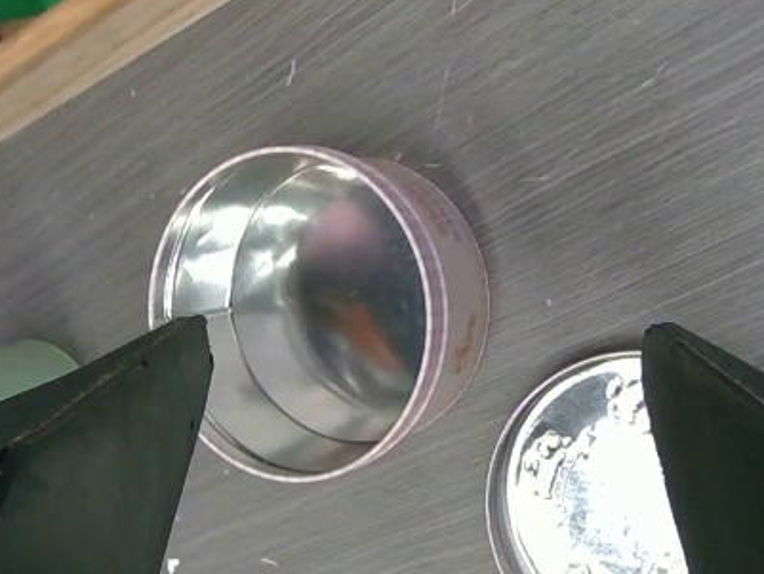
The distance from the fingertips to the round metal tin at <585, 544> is 8.3 in.
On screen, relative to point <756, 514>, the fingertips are higher.
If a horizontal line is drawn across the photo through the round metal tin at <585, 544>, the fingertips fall above it.
